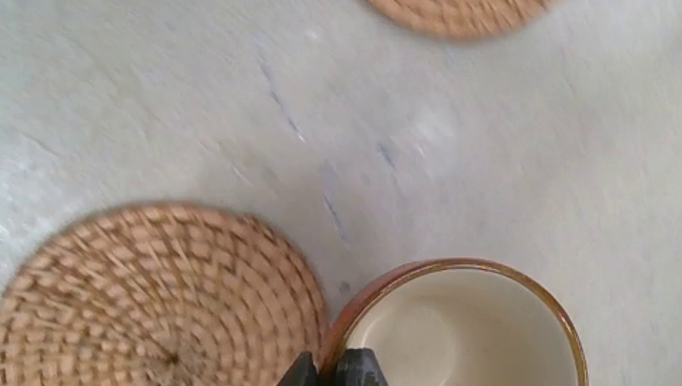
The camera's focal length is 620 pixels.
Need the farther of the woven coaster seen at x=155, y=336 and the table seen at x=641, y=150 from the camera.
Answer: The table.
Using depth, how far is the table seen at x=641, y=150 from the small orange cup seen at x=471, y=363 in mm?
Answer: 130 mm.
Out of the point at x=213, y=55 and the small orange cup seen at x=471, y=363, which is closer in?
Answer: The small orange cup seen at x=471, y=363.
What's the camera depth reading for the point at x=176, y=163 in mm?
Answer: 189 mm.
Is the point at x=2, y=17 in excess of 300 mm from the lens?
Answer: No.
